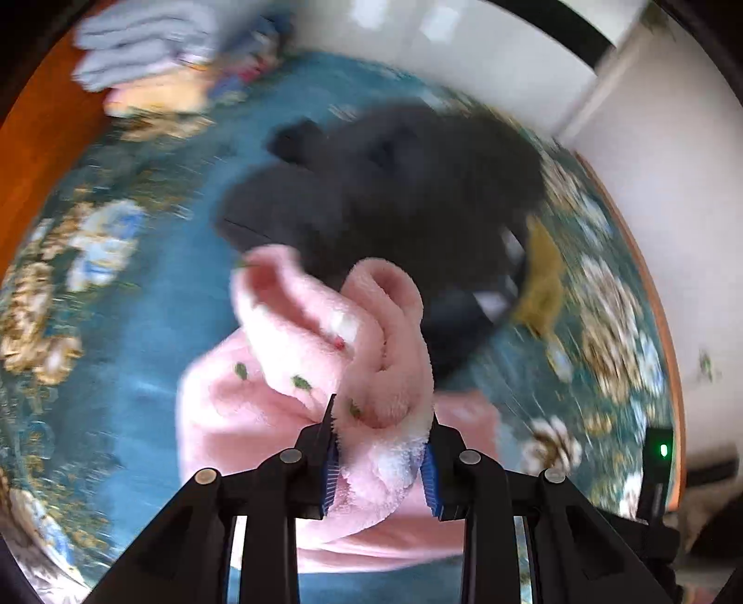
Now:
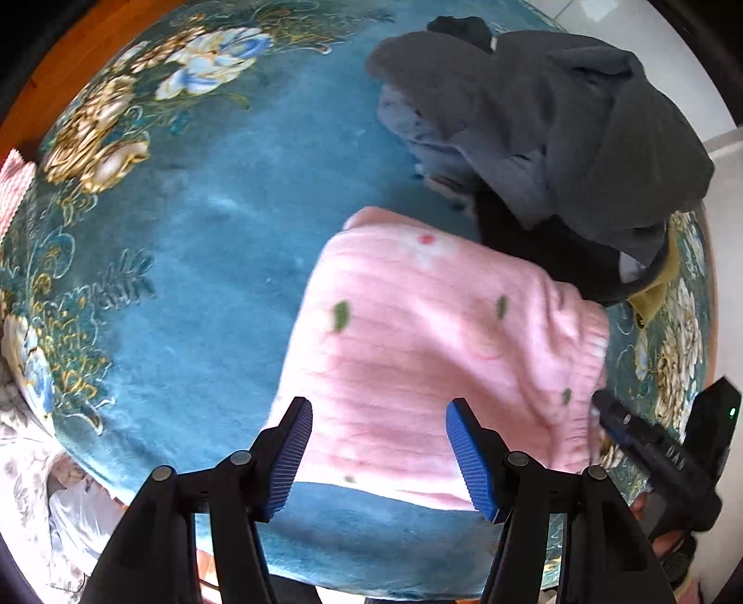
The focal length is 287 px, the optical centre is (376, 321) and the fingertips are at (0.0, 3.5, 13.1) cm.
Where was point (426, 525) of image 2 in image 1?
[388, 586]
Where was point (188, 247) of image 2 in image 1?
[134, 427]
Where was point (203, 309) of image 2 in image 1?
[161, 472]
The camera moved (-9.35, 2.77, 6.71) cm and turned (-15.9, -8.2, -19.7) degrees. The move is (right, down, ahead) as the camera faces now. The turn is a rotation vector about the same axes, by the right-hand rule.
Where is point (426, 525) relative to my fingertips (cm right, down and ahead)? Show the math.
Same point in image 1: (388, 586)
Lens distortion: too large to triangulate
Estimated depth ≈ 25.7 cm
Right of the camera ≈ 5.6 cm
Down from the camera ≈ 22.8 cm
Offset = (right, down, depth) − fingertips = (5.6, 22.8, 25.7) − (0.0, 3.5, 13.1) = (5.6, 19.3, 12.6) cm
Would the fingertips close on that exact spot? no
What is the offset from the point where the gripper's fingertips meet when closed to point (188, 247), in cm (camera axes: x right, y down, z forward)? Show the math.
Same point in image 1: (134, 427)
Lens distortion: too large to triangulate
Estimated depth ≈ 23.9 cm
Right of the camera ≈ -19.1 cm
Down from the camera ≈ -7.5 cm
Offset = (right, down, depth) − fingertips = (-19.1, -7.5, 23.9) − (0.0, 3.5, 13.1) = (-19.1, -11.0, 10.8) cm
Would the fingertips close on that exact spot? no
